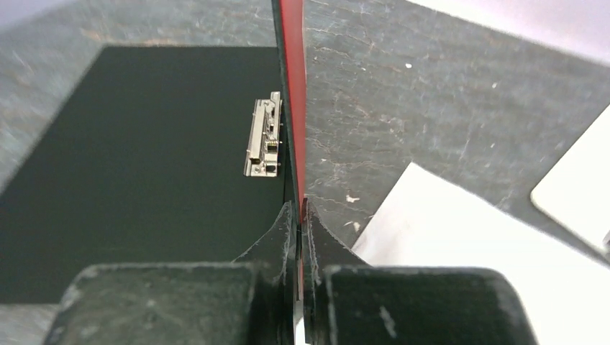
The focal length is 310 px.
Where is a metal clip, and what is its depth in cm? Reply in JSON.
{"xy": [261, 167], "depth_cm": 27.5}
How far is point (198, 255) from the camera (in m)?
0.229
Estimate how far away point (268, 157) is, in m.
0.277
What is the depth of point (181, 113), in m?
0.315
